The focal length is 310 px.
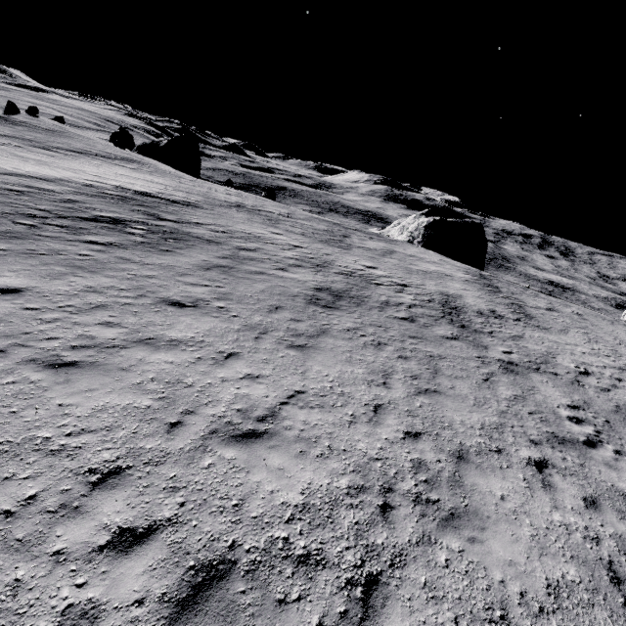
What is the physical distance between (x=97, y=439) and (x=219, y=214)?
2255cm

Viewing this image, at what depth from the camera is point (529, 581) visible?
501 centimetres

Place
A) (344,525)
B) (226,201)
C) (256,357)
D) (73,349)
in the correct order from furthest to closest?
(226,201) > (256,357) > (73,349) > (344,525)

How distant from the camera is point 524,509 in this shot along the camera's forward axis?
250 inches

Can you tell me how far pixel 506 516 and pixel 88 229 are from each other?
59.0 feet

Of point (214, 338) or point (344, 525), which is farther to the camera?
point (214, 338)

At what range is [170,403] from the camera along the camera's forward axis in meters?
6.40

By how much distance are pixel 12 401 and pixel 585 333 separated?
28.8 m

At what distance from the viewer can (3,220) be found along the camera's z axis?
1256 cm

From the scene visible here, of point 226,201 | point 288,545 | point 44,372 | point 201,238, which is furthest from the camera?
point 226,201

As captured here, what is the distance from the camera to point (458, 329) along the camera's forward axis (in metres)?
15.8

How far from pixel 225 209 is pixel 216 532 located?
88.1ft

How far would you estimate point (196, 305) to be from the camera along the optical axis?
10594mm

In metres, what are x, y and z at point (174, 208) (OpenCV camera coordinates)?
(-10.01, -7.54, 22.64)

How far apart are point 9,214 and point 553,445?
70.7ft

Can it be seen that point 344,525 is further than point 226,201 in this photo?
No

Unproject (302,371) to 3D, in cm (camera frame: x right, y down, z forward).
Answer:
(-29, 163, 874)

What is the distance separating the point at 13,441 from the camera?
191 inches

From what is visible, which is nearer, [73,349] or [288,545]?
[288,545]

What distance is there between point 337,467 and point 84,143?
52.3m

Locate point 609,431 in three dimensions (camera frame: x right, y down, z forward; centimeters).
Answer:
(974, 390, 1027)

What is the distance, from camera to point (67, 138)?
40.3 meters

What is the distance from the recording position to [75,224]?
14.4 metres
